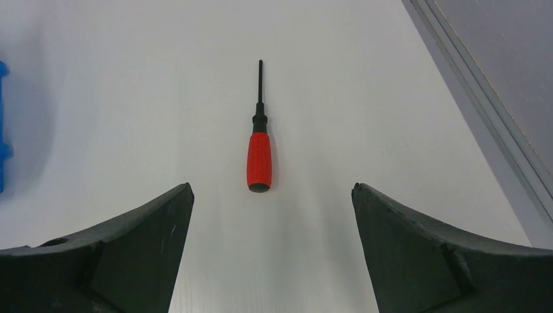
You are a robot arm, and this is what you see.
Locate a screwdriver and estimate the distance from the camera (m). (x=259, y=140), 0.268 m
